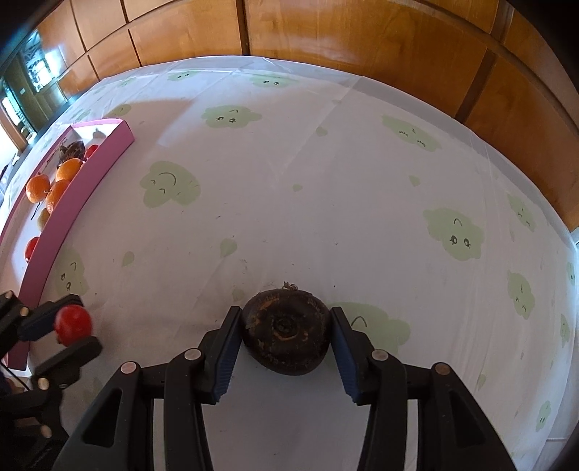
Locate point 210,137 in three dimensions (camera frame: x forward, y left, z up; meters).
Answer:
(0.177, 0.069, 0.106)

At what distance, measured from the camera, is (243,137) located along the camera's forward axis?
0.577ft

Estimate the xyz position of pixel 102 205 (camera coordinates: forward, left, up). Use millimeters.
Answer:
(151, 169, 43)

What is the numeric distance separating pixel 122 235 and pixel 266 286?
121mm

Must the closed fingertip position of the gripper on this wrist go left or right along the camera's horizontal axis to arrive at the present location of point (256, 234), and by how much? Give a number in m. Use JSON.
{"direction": "left", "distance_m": 0.019}

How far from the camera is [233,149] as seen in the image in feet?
0.559

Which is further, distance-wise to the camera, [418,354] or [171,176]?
[171,176]

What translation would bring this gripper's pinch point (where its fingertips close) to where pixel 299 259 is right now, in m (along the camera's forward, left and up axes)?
(0.004, -0.008, 0.033)

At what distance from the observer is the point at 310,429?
94 mm

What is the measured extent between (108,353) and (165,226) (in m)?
0.102

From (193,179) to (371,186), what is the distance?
5.42 inches

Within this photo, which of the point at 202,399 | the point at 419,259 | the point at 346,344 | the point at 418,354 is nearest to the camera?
the point at 202,399

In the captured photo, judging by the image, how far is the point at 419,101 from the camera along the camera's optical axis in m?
0.213

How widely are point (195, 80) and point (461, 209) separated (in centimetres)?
36.5

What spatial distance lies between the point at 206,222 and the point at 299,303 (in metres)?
0.085

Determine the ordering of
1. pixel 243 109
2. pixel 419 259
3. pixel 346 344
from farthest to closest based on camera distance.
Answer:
pixel 243 109, pixel 419 259, pixel 346 344

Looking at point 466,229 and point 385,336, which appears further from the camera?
point 466,229

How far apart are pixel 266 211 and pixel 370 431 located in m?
0.133

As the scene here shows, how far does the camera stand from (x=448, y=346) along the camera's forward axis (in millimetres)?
109

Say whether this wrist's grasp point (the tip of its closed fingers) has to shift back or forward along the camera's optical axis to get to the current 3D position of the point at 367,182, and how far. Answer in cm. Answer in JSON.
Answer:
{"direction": "forward", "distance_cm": 2.7}

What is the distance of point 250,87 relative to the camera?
0.214m

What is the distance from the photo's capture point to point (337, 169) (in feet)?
0.527

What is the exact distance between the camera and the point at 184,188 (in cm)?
15.5

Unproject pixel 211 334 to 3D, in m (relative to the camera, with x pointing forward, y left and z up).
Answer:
(0.093, 0.033, -0.037)

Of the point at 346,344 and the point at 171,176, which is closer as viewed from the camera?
the point at 346,344

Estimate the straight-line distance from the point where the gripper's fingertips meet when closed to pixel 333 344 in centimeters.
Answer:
3.7

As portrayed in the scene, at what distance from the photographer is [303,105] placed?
195mm
